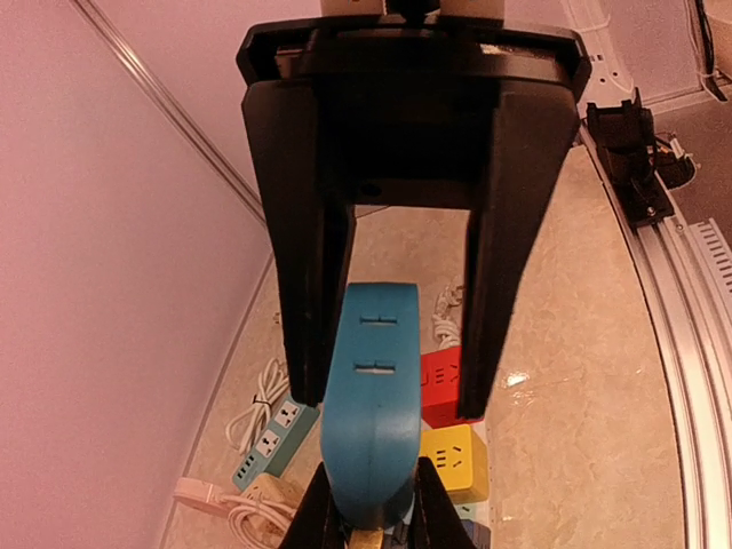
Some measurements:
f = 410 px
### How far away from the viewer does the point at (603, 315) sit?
Around 40.7 cm.

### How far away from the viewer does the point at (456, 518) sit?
Around 6.3 cm.

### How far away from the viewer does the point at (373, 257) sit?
Around 72.2 cm.

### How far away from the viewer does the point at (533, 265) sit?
Around 51.2 cm.

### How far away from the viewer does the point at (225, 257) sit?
Around 85.4 cm.

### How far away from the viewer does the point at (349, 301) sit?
Around 8.6 cm.

